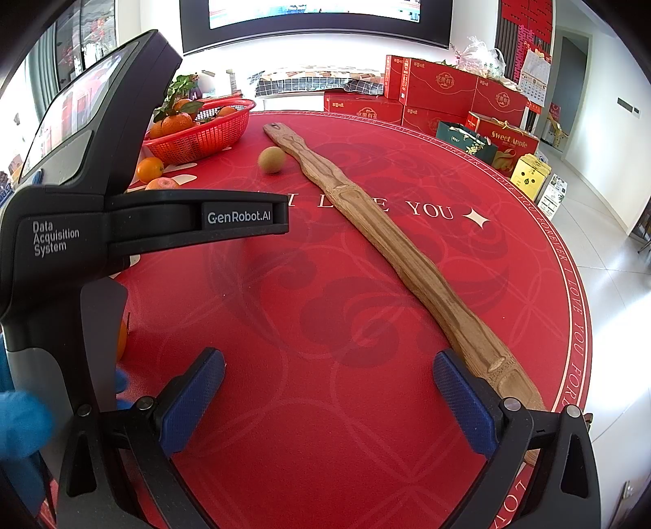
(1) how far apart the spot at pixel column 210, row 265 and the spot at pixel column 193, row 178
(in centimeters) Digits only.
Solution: 14.5
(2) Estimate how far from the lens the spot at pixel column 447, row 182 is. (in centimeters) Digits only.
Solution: 22.2
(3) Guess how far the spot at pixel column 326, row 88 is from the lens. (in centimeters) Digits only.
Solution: 114.5
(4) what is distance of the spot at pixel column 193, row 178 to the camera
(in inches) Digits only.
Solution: 9.0
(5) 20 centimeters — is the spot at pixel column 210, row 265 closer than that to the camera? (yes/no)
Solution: yes
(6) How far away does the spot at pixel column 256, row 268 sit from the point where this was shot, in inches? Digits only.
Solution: 5.8
